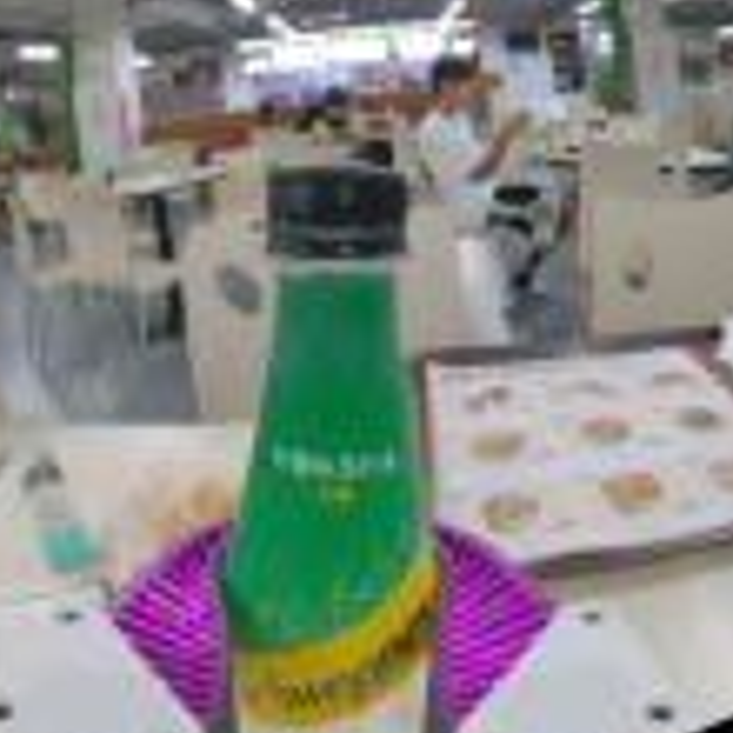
estimated depth of the point at (456, 149) ... 2.38 m
camera range to the point at (96, 509) ... 0.39 m
distant one of the point at (696, 36), the point at (689, 669) ... the point at (696, 36)
the point at (509, 356) depth ... 0.56 m
the point at (696, 36) to the point at (456, 149) dist ... 6.17 m
the point at (656, 163) camera depth ... 1.52 m
